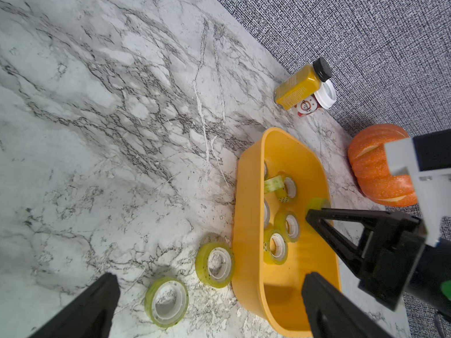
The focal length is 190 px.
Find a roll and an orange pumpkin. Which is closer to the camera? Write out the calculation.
Roll: pixel (215, 262), depth ≈ 24.1 cm
Orange pumpkin: pixel (389, 190), depth ≈ 47.4 cm
Compare the depths: 24.1 < 47.4
Closer: roll
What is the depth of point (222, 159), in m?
0.295
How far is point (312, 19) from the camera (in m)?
0.434
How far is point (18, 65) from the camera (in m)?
0.181
